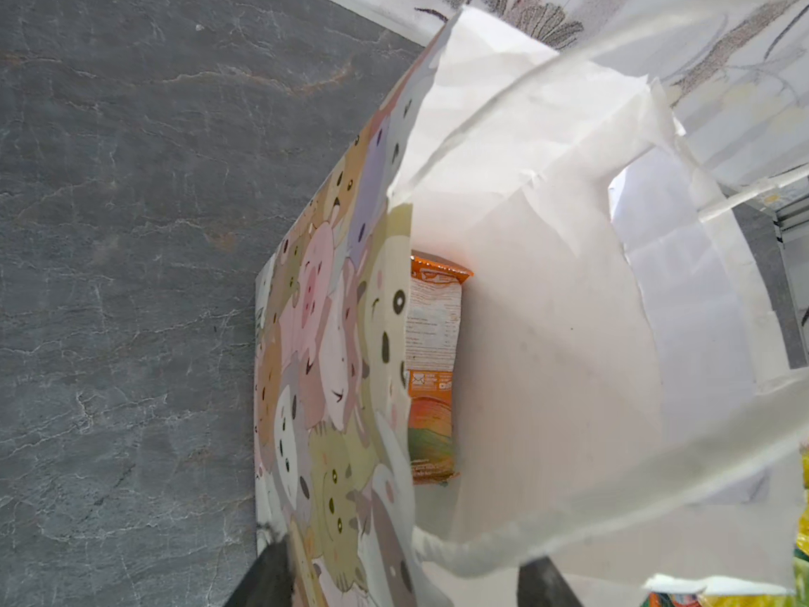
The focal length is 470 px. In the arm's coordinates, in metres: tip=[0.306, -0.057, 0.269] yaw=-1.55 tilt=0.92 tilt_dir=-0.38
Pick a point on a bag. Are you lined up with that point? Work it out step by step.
Bag: pixel (581, 155)
Where the gripper would land if lowered straight down: (220, 512)
Error right in the image ≈ 0.120 m
Error up in the image ≈ 0.157 m
Image right, in the arm's axes = (cos(yaw), sin(yaw)) = (cos(-1.55), sin(-1.55)) = (0.021, -1.000)
Image up, in the arm's axes = (-sin(yaw), cos(yaw)) = (1.000, 0.021)
Move = error right × image right + error up × image up = 0.120 × (0.021, -1.000) + 0.157 × (1.000, 0.021) = (0.160, -0.117) m
Goal = tip + move = (0.306, -0.057) + (0.160, -0.117) = (0.466, -0.174) m
Distance to move = √(0.160² + (-0.117)²) = 0.198 m
Lined up (within 0.02 m)? 0.198 ≥ 0.02, so no
